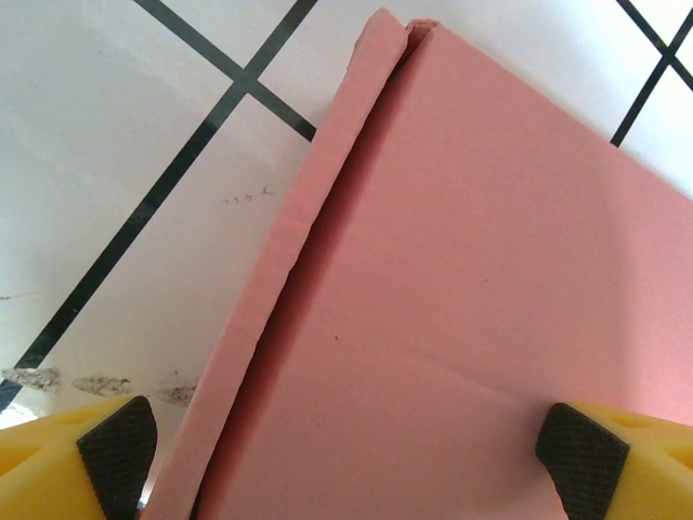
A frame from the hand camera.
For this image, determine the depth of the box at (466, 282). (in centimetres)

8.4

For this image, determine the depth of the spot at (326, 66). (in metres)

0.110

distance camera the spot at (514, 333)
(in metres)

0.087

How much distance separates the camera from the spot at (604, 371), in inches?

3.6

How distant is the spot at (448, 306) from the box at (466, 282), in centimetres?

0.6

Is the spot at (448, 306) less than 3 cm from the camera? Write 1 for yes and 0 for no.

0

